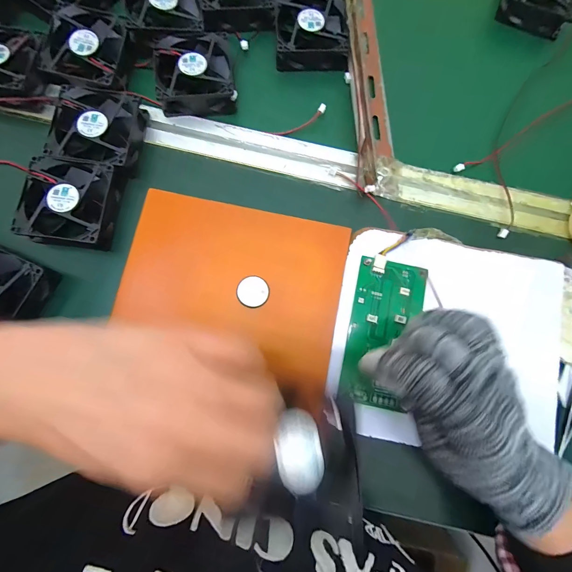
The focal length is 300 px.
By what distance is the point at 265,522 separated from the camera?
191 millimetres

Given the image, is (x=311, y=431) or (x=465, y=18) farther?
(x=465, y=18)

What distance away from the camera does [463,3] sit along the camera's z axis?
1.418 ft

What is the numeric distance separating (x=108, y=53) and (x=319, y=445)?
423 millimetres

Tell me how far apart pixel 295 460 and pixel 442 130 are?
1.790 feet

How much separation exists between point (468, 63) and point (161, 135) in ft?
1.521

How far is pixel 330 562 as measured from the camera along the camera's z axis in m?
0.182

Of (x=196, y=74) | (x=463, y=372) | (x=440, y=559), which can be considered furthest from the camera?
(x=440, y=559)

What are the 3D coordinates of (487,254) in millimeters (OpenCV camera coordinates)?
(199, -31, 295)

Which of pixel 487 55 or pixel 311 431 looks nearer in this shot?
pixel 311 431

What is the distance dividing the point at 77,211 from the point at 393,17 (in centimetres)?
54.2

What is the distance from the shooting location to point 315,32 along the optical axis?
0.329 m

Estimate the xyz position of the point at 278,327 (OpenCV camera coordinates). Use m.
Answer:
(-0.007, 0.039, 0.274)

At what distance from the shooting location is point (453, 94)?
0.472 m

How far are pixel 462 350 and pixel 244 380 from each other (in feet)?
0.437

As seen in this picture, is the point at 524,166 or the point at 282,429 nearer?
the point at 282,429

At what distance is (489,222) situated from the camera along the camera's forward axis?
1.040 ft

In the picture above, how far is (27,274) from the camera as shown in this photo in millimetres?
265

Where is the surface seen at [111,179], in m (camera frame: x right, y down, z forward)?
(-0.169, -0.103, 0.288)

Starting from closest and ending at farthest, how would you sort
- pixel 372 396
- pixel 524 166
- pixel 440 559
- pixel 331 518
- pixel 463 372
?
pixel 463 372
pixel 331 518
pixel 372 396
pixel 524 166
pixel 440 559

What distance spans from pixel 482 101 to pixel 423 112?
0.083m

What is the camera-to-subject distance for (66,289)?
0.983ft

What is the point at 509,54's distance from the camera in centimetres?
41.8
